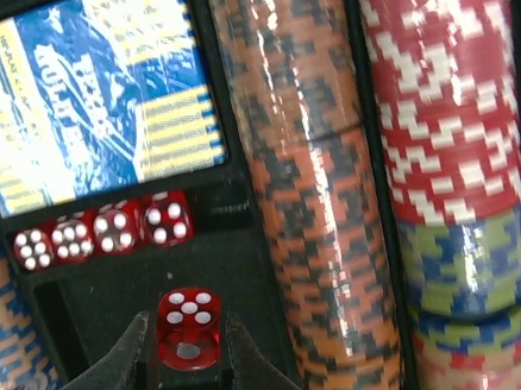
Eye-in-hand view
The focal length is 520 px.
How far must I translate sideways so my jaws align with the red die @ <189, 306>? Answer in cm.
left: 0.1 centimetres
